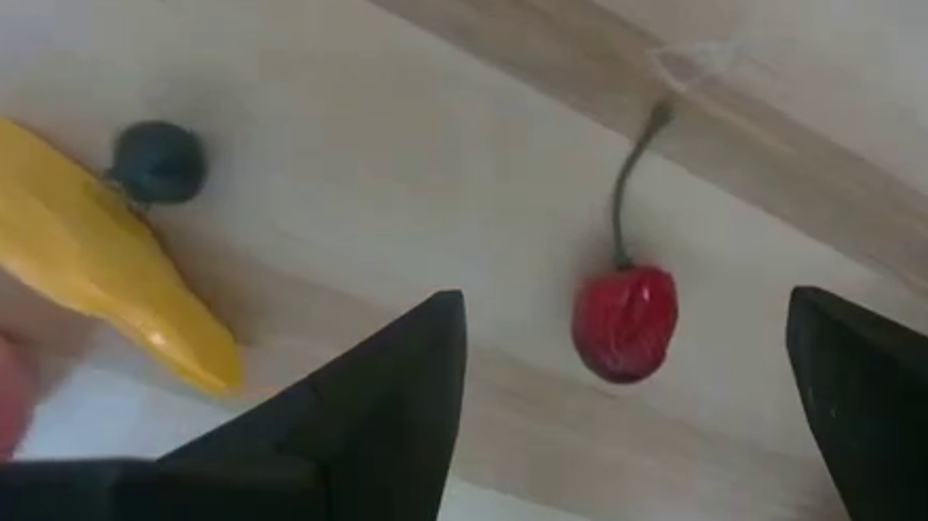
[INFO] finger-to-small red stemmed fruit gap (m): 0.026
